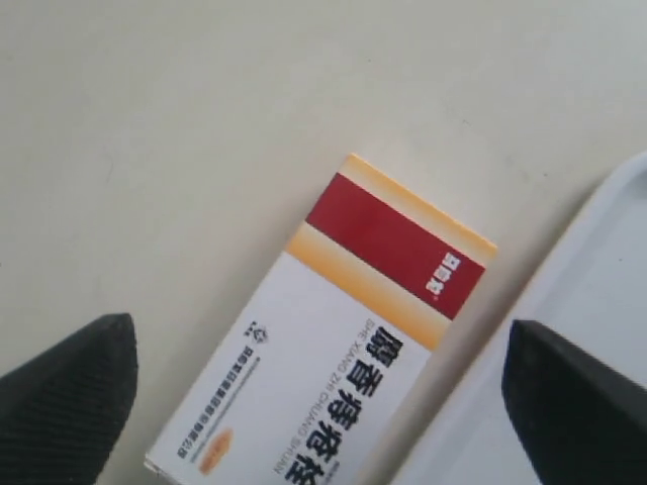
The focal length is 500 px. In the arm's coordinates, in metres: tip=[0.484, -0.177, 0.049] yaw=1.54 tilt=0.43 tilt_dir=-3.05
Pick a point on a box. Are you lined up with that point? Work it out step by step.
Box: pixel (297, 394)
Spot straight below the gripper: (333, 327)
Gap right in the picture ≈ -0.011 m
Gap up in the picture ≈ -0.021 m
Picture right, in the arm's axes = (cos(yaw), sin(yaw)) = (cos(1.54), sin(1.54)) = (0.031, 1.000)
Picture up, in the arm's axes = (-sin(yaw), cos(yaw)) = (-1.000, 0.031)
Move = gap right * picture right + gap up * picture up = -0.011 * (0.031, 1.000) + (-0.021) * (-1.000, 0.031) = (0.021, -0.012) m
Goal = tip + move = (0.484, -0.177) + (0.021, -0.012) = (0.505, -0.189) m
Length of the move = sqrt(0.021^2 + (-0.012)^2) = 0.024 m
Lined up (within 0.02 m)? 0.024 >= 0.02, so no
